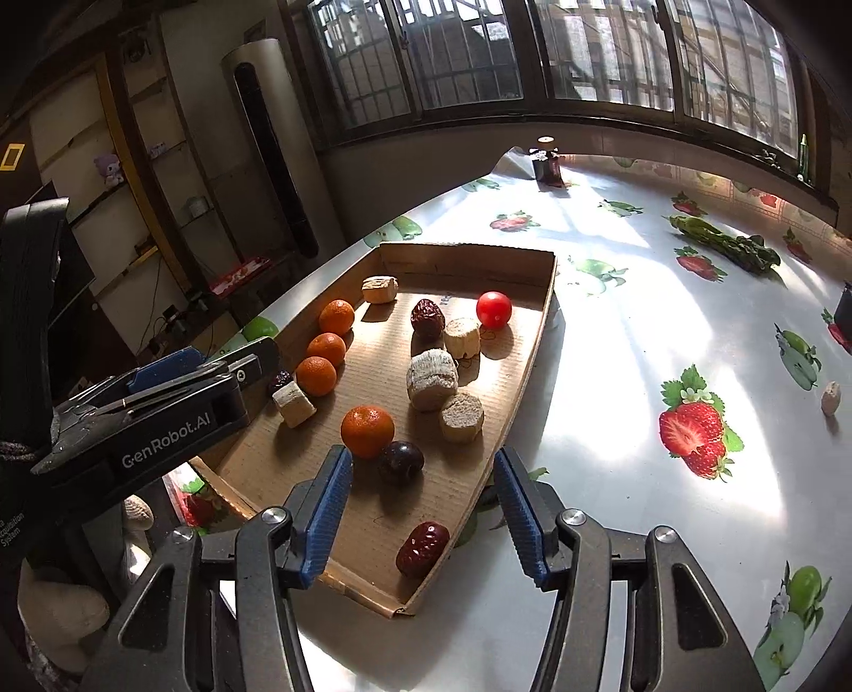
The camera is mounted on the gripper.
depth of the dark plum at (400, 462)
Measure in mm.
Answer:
Its depth is about 176 millimetres.
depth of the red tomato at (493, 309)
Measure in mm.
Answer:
Its depth is about 249 millimetres.
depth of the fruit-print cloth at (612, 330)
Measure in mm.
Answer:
Its depth is about 237 millimetres.
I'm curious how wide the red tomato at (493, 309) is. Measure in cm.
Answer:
2.9 centimetres, roughly.
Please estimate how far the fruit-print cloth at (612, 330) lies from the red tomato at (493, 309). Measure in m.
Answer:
About 0.104 metres.
